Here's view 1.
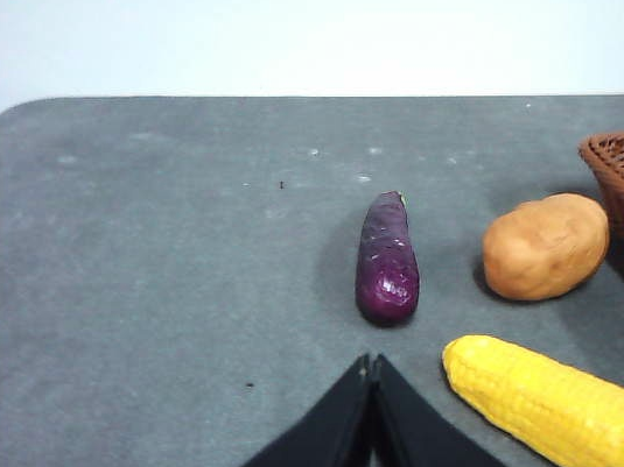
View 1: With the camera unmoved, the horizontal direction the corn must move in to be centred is left.
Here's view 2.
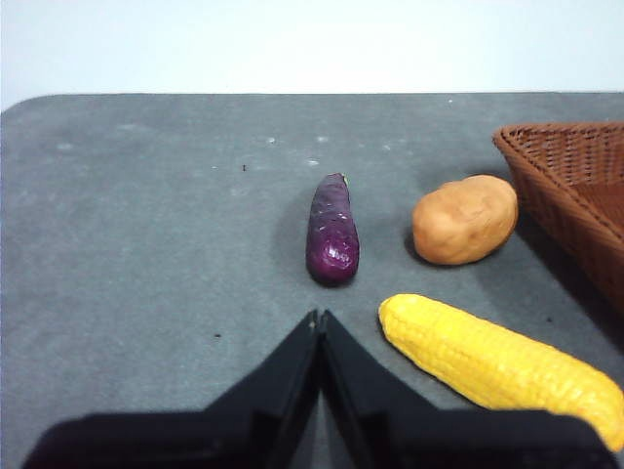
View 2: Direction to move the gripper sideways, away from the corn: left.
